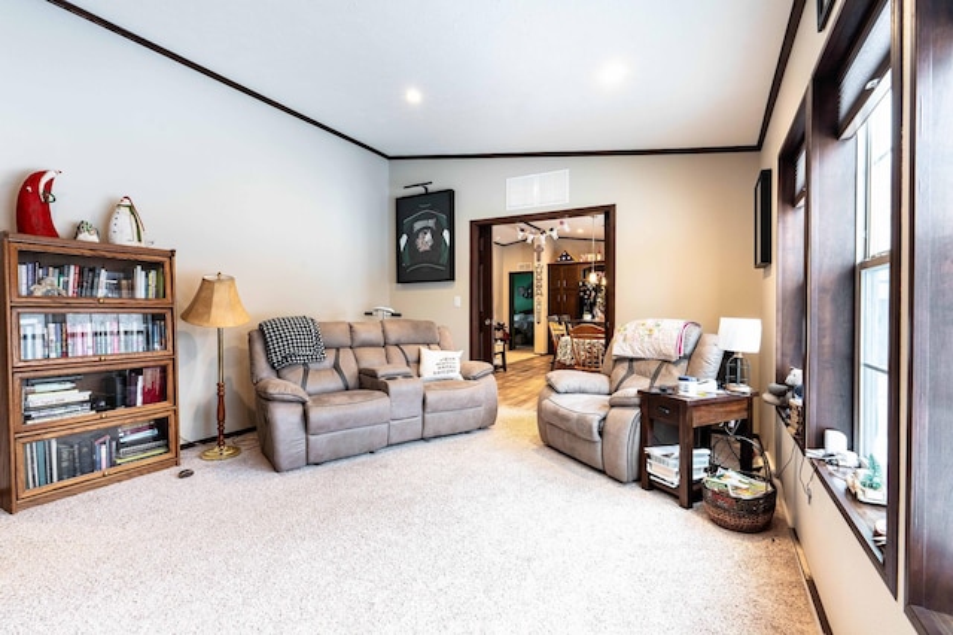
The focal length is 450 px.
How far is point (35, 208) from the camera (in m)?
2.54
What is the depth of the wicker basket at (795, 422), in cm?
205.1
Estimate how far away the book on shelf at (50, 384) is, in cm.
255.3
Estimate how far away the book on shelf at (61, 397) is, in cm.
256.8
